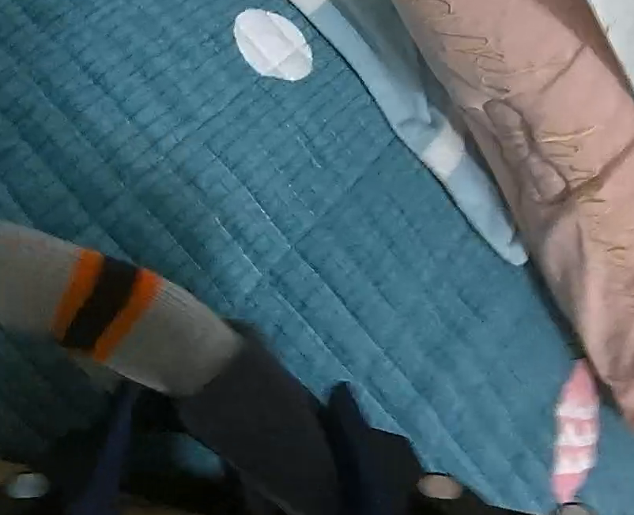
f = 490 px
How far is the grey striped cuff at pixel (107, 310) from where the picture was taken? In millimeters, please.
95mm
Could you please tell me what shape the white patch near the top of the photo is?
Oval.
Please determine whether the surface at (254, 298) is closer to the camera than the surface at (16, 317).
no
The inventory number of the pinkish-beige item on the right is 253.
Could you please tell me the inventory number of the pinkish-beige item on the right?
Its inventory number is 253.
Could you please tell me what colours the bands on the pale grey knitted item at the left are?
The bands are orange and black.
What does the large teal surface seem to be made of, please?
It seems to be made of quilted fabric.
